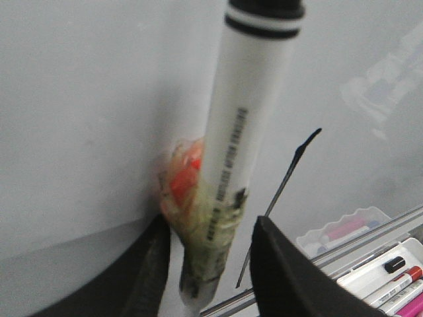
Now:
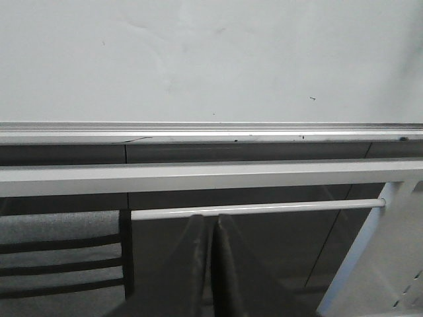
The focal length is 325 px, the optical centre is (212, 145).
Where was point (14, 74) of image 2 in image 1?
out of view
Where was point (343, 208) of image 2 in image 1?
out of view
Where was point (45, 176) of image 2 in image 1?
out of view
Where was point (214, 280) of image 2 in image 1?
on the gripper
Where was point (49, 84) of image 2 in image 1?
out of view
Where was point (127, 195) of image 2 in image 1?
out of view
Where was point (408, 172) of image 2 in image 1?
out of view
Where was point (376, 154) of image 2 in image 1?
out of view
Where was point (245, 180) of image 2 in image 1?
out of view
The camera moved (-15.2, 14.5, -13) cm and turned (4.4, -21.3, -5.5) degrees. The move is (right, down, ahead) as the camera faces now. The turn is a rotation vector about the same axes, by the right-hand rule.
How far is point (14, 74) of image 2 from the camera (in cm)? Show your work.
Same point in image 1: out of view, so can't triangulate
Depth ≈ 22.6 cm
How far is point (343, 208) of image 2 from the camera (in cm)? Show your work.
Same point in image 1: out of view, so can't triangulate
Depth ≈ 37.9 cm
